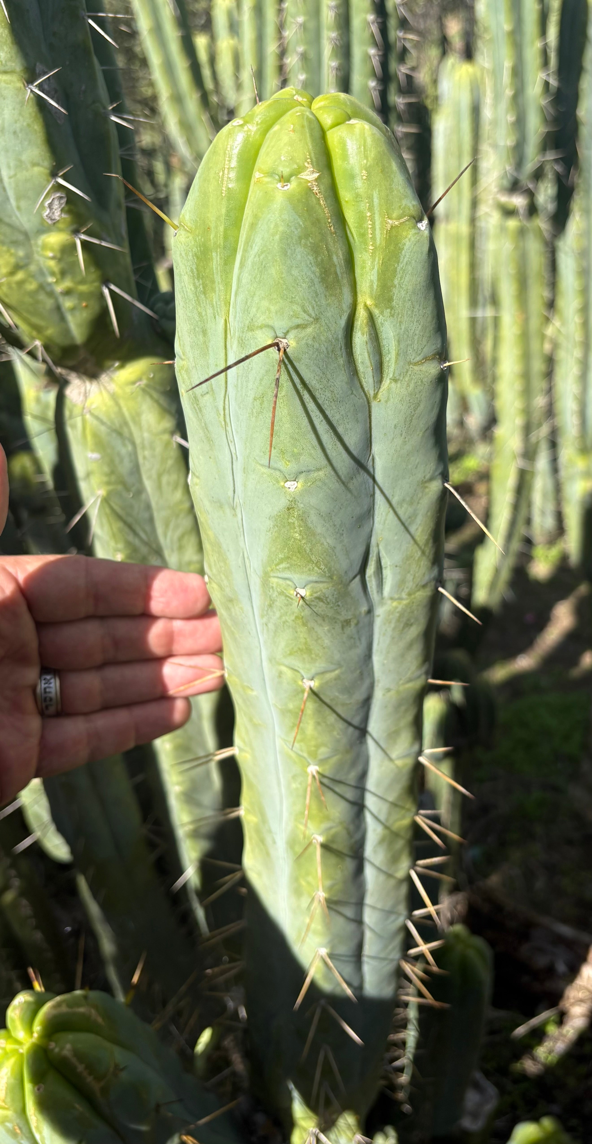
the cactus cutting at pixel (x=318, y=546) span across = 0.095 meters
